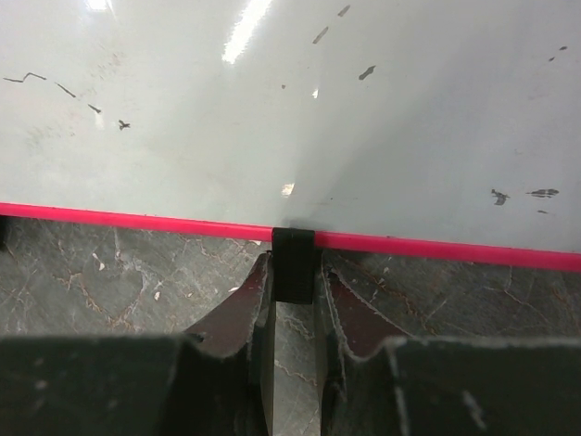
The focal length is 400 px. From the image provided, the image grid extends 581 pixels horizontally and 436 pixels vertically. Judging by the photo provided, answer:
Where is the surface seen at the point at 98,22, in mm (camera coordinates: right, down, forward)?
(-54, -55, 113)

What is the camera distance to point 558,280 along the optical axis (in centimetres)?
13.1

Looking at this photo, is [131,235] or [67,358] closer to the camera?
[67,358]

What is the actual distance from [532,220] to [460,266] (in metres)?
0.035

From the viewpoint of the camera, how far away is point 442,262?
0.142m

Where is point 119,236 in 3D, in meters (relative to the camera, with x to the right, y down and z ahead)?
(-0.076, 0.008, 0.180)

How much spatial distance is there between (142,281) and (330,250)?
0.084m

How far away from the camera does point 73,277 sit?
185mm

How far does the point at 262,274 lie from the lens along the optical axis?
0.388 ft

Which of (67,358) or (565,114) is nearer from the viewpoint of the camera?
(67,358)

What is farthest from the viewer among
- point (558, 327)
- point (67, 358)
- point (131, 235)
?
point (131, 235)

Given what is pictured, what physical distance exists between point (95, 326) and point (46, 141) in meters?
0.085

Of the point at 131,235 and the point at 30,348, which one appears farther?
the point at 131,235

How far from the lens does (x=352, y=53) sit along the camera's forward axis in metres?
0.102

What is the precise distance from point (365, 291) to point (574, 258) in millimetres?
67

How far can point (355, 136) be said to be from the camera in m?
0.111

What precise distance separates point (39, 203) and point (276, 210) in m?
0.094

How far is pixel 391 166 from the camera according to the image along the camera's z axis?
11.3cm

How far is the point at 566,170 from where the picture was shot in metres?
0.104

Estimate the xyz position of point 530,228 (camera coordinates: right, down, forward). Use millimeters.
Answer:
(68, 3, 112)

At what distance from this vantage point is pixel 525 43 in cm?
9.4

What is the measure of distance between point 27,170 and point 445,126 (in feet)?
0.466

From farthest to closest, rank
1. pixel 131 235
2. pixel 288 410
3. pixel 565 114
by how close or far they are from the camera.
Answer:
pixel 131 235 > pixel 288 410 > pixel 565 114
